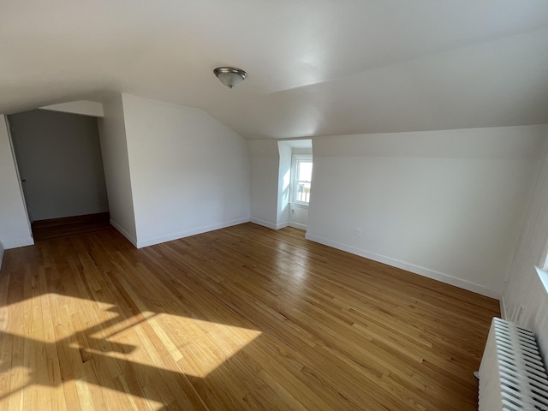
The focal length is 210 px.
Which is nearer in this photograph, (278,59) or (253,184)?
(278,59)

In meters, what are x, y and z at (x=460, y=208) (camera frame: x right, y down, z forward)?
(2.30, 0.04, 2.63)

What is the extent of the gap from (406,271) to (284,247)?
1876 mm

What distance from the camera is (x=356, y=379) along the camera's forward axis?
1507mm

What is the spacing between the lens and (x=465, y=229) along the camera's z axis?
2621mm

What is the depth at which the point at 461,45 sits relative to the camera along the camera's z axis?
145cm

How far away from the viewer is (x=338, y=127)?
3.11 metres

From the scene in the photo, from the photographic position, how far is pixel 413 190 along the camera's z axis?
2943 millimetres

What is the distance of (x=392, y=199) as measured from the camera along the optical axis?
3146 millimetres

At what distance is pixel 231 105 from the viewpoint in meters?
3.31

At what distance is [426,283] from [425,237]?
602mm

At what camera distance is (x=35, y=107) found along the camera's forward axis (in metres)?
3.11

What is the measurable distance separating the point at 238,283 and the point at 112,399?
4.74 feet

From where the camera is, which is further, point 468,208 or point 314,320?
point 468,208

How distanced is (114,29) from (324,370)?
2.77 meters

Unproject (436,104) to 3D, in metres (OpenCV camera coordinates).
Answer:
(1.60, -1.00, 2.11)

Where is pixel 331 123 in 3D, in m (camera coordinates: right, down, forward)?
(0.83, -1.17, 3.05)

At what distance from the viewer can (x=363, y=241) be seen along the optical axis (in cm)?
351

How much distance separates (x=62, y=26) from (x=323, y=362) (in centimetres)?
281

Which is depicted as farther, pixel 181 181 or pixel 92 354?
pixel 181 181

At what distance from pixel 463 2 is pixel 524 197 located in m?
2.28

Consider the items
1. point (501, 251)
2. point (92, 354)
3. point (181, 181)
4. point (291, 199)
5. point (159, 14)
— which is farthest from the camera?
point (291, 199)

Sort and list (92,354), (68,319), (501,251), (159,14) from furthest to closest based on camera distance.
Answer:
(501,251) → (68,319) → (92,354) → (159,14)
